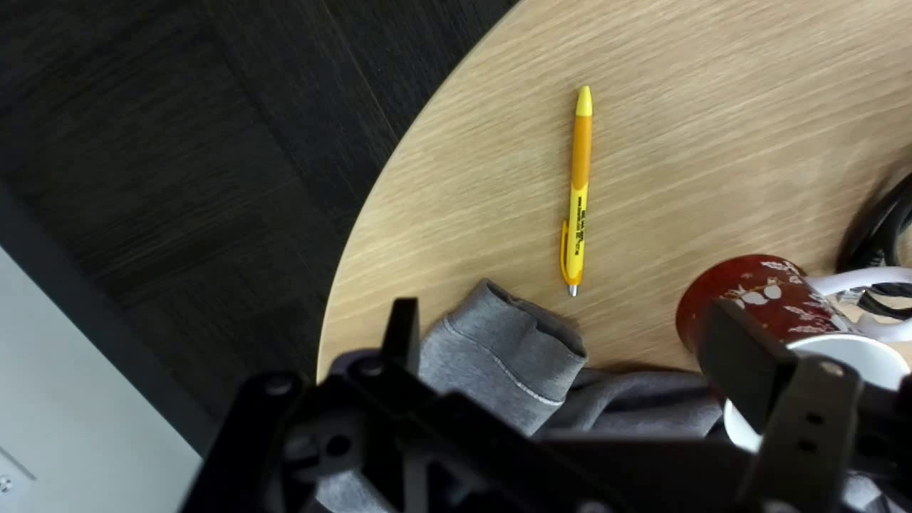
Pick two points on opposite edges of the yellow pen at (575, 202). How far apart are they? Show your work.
True span ≈ 13.7 cm
Edge pixels: (569, 294), (583, 86)
Span in the image = √((583 − 569)² + (294 − 86)²) = 208 px
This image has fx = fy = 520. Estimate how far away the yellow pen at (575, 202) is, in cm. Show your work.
Depth = focal length × true span ÷ span in the image = 520 × 13.7 ÷ 208 = 34.2 cm
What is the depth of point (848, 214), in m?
0.331
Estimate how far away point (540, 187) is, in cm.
33.3
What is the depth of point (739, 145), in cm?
31.5
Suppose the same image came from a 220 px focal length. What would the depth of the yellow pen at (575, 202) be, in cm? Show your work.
Depth = focal length × true span ÷ span in the image = 220 × 13.7 ÷ 208 = 14.5 cm
